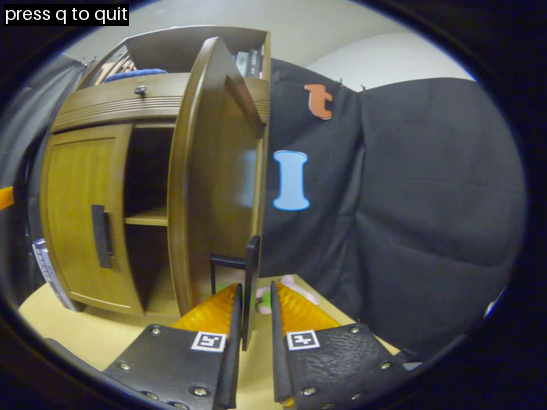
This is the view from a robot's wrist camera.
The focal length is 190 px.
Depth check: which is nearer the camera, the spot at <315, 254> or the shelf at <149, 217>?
The shelf at <149, 217>
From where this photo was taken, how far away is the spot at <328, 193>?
89.5 cm
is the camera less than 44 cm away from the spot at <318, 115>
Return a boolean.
False
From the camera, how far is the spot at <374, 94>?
90.1 cm
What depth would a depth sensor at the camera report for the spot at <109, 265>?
22.0 cm
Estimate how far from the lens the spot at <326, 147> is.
88.6 cm
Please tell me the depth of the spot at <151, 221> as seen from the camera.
29.8 cm
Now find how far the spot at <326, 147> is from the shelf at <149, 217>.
86.9 cm
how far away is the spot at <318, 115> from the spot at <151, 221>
96.2 cm
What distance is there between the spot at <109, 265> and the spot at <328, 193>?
91.5 cm
